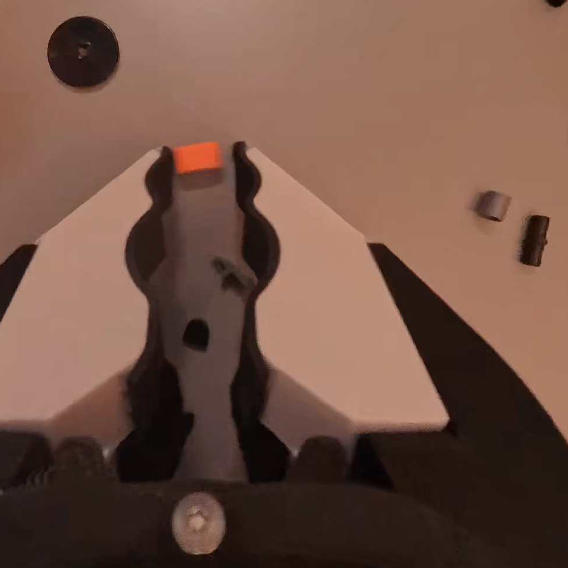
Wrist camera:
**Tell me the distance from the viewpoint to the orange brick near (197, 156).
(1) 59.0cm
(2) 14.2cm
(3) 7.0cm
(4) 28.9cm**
(2) 14.2cm

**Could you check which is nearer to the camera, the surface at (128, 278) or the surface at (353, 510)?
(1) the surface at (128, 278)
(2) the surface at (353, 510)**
(2) the surface at (353, 510)

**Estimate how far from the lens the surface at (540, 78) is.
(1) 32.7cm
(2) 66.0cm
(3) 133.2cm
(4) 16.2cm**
(4) 16.2cm

